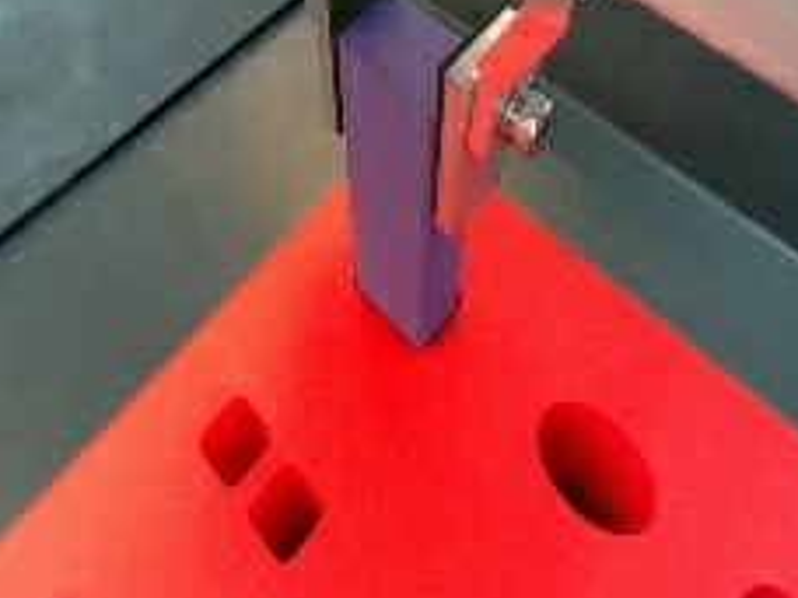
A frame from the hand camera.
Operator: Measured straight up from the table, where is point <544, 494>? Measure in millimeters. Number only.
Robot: 49
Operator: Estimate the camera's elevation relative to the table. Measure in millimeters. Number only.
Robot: 212
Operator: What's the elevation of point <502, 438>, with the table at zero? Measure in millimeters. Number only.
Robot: 49
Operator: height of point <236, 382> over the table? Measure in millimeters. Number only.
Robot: 49
